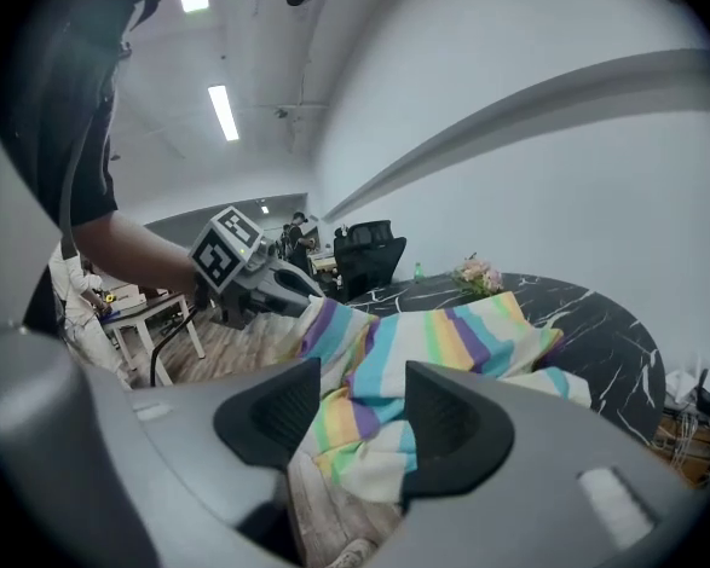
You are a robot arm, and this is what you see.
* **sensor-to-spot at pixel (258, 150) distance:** 301 cm
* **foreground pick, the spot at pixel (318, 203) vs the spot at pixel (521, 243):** the spot at pixel (521, 243)
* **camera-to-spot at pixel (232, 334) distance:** 221 cm
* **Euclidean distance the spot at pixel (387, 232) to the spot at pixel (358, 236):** 21 cm
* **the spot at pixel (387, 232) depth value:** 118 cm
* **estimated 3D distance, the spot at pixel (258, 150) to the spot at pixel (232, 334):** 355 cm
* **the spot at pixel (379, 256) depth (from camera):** 121 cm
